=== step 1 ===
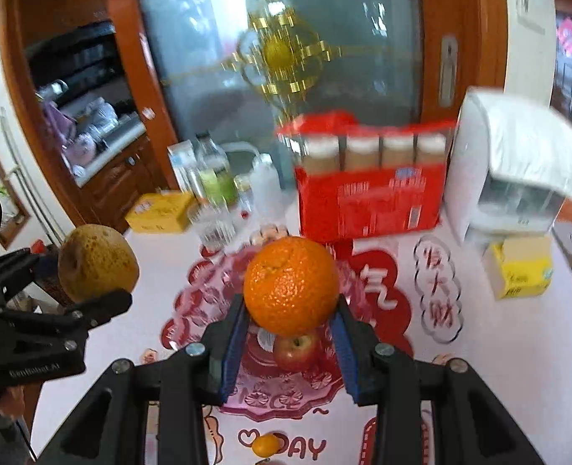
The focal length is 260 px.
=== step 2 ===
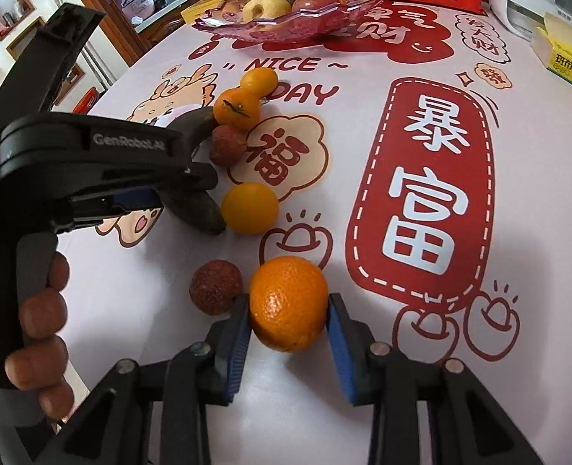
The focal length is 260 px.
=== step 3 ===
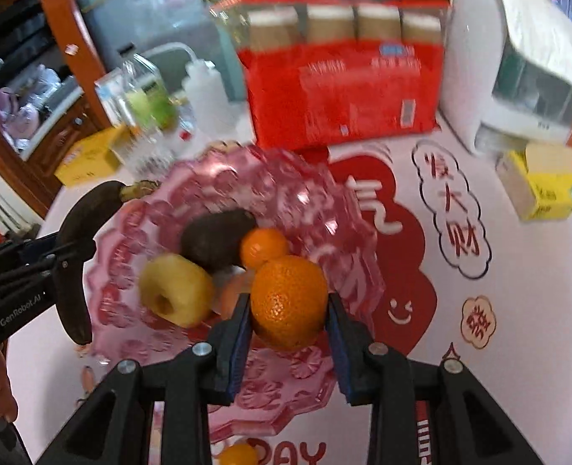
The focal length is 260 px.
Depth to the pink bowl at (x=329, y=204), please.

226 mm.

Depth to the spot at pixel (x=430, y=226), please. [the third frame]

262 mm.

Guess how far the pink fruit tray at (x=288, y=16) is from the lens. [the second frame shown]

174 mm.

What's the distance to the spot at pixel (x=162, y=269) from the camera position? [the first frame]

495 mm.

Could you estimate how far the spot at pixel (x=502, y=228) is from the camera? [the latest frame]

243 mm.

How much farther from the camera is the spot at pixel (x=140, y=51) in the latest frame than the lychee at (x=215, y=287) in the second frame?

230 mm.

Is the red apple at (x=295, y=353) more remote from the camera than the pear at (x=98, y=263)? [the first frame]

Yep.

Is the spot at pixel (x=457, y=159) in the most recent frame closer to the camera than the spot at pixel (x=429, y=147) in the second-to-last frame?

Nope.

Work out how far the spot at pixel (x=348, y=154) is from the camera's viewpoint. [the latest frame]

334 mm.

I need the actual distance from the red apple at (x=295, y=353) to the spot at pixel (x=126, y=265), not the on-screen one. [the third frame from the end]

218 mm.

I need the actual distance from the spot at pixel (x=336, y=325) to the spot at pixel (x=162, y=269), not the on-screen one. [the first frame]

491 mm.

